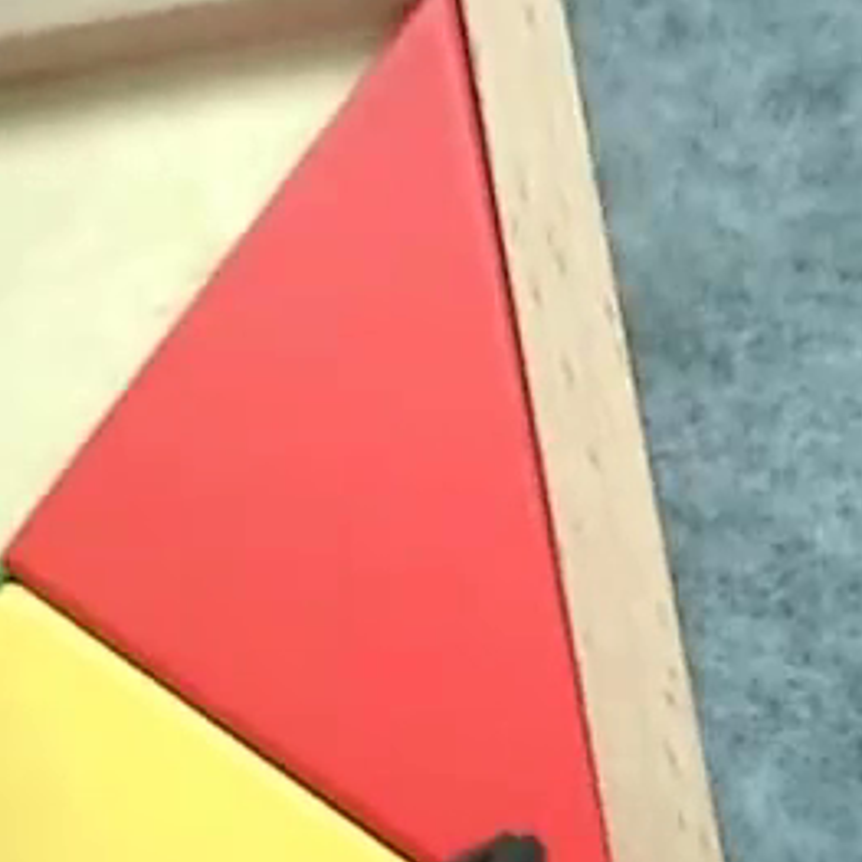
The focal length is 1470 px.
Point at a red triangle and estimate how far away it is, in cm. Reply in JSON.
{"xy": [296, 526], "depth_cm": 13.5}
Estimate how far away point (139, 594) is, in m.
0.133
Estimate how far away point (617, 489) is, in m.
0.135
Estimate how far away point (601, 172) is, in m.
0.150
